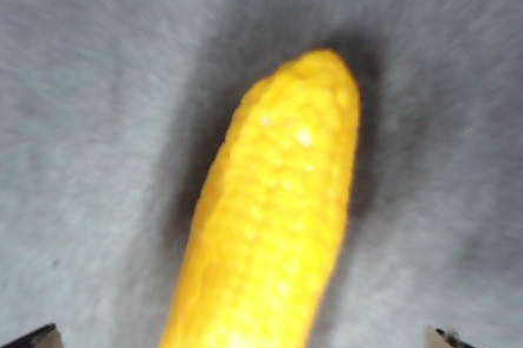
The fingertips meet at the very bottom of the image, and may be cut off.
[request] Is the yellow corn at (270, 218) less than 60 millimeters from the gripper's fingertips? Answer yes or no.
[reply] yes
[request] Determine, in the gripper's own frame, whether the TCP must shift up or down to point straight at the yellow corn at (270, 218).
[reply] up
